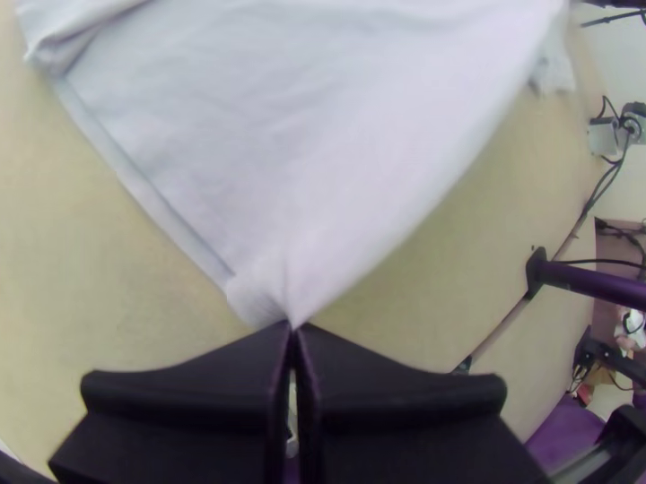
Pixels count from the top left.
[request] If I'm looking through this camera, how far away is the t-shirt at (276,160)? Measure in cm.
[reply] 19.8 centimetres.
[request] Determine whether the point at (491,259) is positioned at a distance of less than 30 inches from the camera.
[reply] Yes.
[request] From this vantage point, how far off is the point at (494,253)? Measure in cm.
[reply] 28.4 centimetres.
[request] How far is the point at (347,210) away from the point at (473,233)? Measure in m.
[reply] 0.136 metres.
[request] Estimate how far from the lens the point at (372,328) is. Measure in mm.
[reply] 239 millimetres.
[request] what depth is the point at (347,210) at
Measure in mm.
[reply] 216 millimetres.
